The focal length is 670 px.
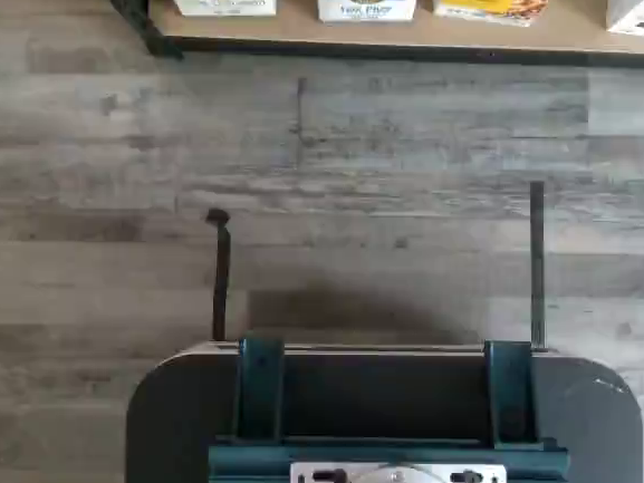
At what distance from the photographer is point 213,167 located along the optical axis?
39.28 inches

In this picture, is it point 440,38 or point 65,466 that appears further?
point 65,466

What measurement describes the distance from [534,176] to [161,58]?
1.879ft

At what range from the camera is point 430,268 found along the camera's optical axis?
980 millimetres

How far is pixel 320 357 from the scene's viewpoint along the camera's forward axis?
0.659 meters

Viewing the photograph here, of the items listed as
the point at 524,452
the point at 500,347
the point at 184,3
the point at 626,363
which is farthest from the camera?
the point at 626,363

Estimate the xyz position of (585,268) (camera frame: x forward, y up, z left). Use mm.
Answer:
(970, -39, -381)

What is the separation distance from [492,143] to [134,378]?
629 mm

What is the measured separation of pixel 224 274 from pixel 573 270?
50.8 centimetres

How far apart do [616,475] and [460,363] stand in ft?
0.610

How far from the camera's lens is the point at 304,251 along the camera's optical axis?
0.989 metres

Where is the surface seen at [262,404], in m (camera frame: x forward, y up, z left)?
(0.640, -0.155, 0.056)

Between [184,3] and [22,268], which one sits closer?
[184,3]

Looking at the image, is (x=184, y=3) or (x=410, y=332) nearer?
(x=184, y=3)

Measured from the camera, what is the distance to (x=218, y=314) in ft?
3.263

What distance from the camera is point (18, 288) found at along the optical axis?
101.0 cm

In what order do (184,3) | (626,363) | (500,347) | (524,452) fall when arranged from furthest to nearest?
(626,363)
(184,3)
(500,347)
(524,452)

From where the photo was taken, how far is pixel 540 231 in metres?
0.974

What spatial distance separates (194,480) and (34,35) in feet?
2.330

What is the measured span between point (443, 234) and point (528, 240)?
0.122m

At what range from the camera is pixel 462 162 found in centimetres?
98.1

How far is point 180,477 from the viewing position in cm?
66.8

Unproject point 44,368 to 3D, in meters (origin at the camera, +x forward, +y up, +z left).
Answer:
(1.006, -0.188, 0.410)
